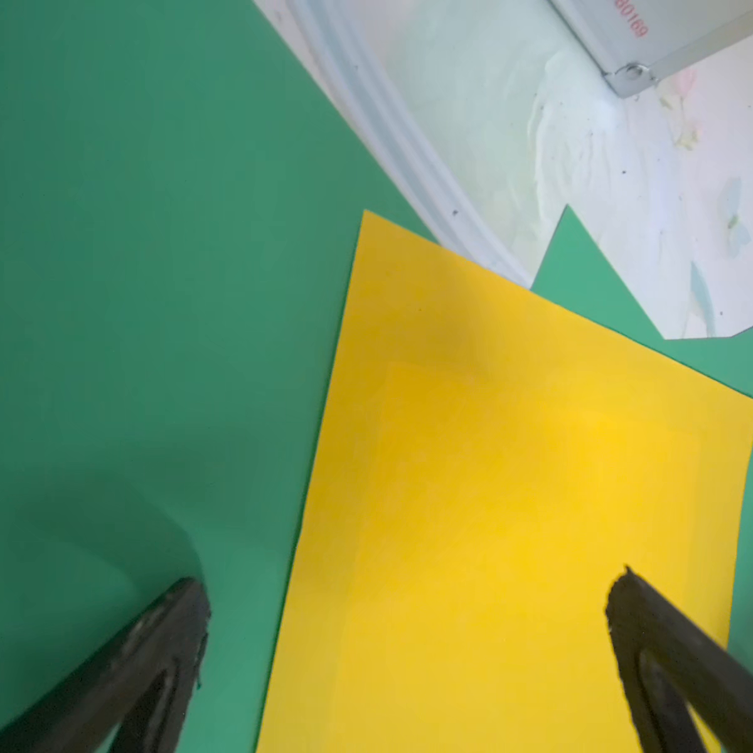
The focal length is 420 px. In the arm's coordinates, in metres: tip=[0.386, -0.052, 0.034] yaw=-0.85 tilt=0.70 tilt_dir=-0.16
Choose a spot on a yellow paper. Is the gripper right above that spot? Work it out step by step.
Yellow paper: pixel (533, 456)
Spot straight below the gripper: (362, 554)
Offset right in the picture ≈ 0.071 m
Offset up in the picture ≈ 0.015 m
Picture right, in the arm's axes = (cos(yaw), sin(yaw)) = (cos(-0.85), sin(-0.85)) = (0.660, -0.751)
Picture up, in the arm's axes = (-sin(yaw), cos(yaw)) = (0.751, 0.660)
Move = offset right × picture right + offset up × picture up = 0.071 × (0.660, -0.751) + 0.015 × (0.751, 0.660) = (0.058, -0.043) m
Goal = tip + move = (0.386, -0.052) + (0.058, -0.043) = (0.444, -0.095) m
Length of the move = √(0.058² + (-0.043)²) = 0.072 m
Lined up (within 0.02 m)? 0.072 ≥ 0.02, so no
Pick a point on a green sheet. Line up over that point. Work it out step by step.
Green sheet: pixel (578, 280)
Spot straight below the gripper: (362, 554)
Offset right in the picture ≈ 0.099 m
Offset up in the picture ≈ 0.078 m
Picture right, in the arm's axes = (cos(yaw), sin(yaw)) = (cos(-0.85), sin(-0.85)) = (0.660, -0.751)
Picture up, in the arm's axes = (-sin(yaw), cos(yaw)) = (0.751, 0.660)
Move = offset right × picture right + offset up × picture up = 0.099 × (0.660, -0.751) + 0.078 × (0.751, 0.660) = (0.124, -0.023) m
Goal = tip + move = (0.386, -0.052) + (0.124, -0.023) = (0.510, -0.075) m
Length of the move = √(0.124² + (-0.023)²) = 0.126 m
Lined up before the move (within 0.02 m)? 0.126 ≥ 0.02, so no
